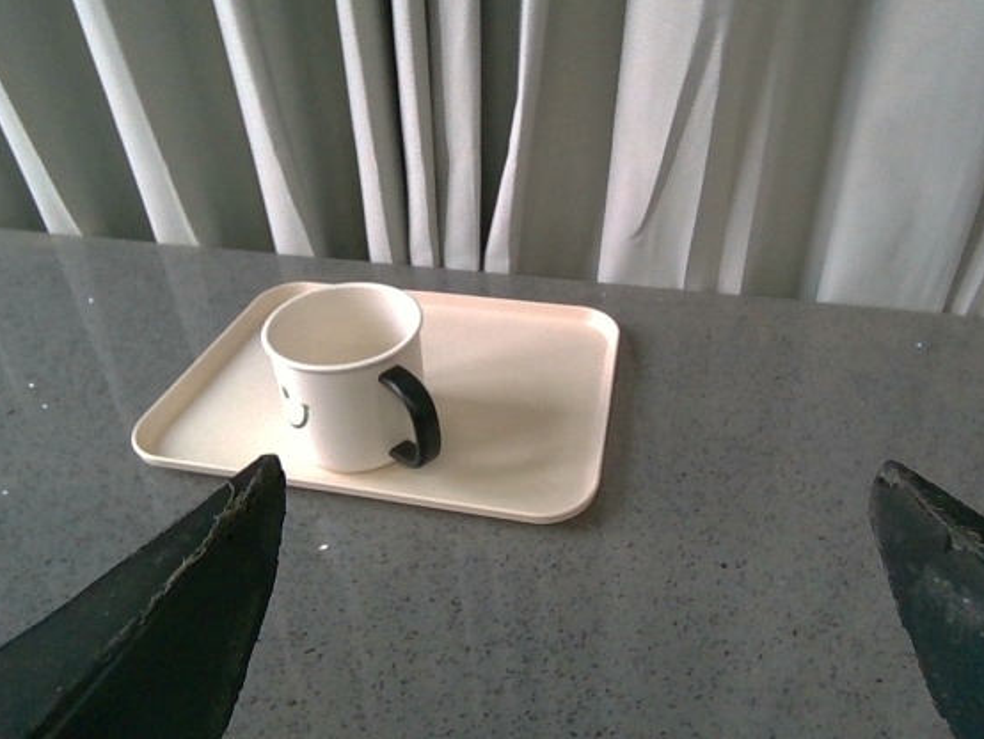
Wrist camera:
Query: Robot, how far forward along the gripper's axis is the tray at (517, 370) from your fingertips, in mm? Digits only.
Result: 363
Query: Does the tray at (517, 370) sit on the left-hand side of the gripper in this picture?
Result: yes
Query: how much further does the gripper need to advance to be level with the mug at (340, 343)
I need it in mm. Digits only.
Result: 323
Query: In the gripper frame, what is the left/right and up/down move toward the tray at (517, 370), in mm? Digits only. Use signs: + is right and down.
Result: (-12, 227)
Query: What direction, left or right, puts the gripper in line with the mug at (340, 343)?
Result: left
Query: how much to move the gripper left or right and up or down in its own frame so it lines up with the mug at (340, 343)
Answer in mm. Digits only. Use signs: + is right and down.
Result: (-129, 179)
